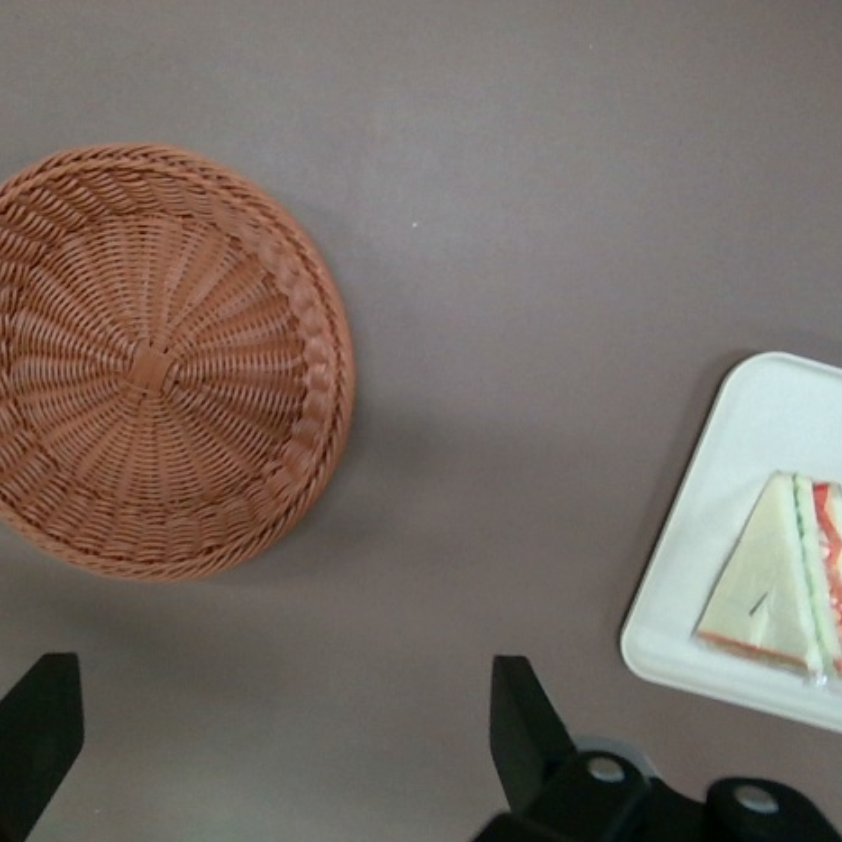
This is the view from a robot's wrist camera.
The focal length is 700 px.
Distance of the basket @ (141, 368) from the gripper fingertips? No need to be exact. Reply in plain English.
About 0.38 m straight-line.
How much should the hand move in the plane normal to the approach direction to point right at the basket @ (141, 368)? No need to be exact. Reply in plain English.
It's 0.13 m left and 0.05 m up in the gripper's frame.
